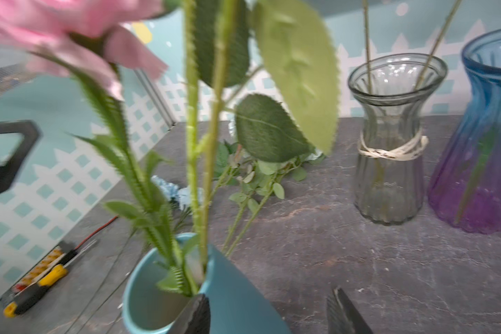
Q: If the pink carnation were pushed to the left in the image, would it end up nearer the photo's centre?
A) yes B) no
A: B
Q: If the robot shifts sideways to the camera's left, does it go toward or away from the pink carnation?
A) away from B) toward
A: B
